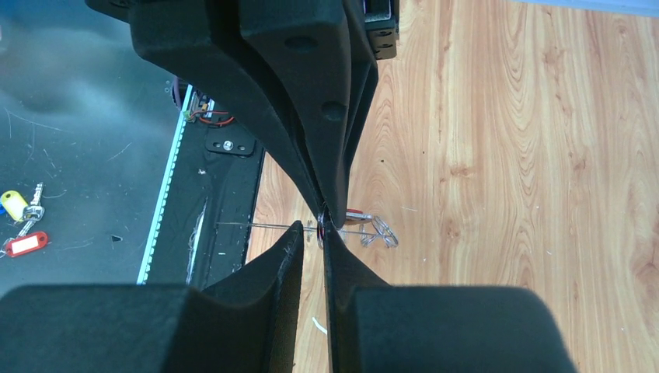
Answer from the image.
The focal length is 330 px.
Pick the nearer of the point at (439, 171) and the point at (284, 346). Format: JSON
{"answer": "point at (284, 346)"}
If you stretched a string from the point at (111, 189) straight to the point at (439, 171), how long would it be? (in centimetres) Format: JSON
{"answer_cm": 45.9}
From the camera's point of view, which is nearer: the point at (41, 104) or the point at (319, 65)? Format: JSON
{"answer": "point at (319, 65)"}
I need the actual distance from the point at (41, 104) to the point at (566, 50), not the on-screen one. (in centimetres) Format: JSON
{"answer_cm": 81.9}
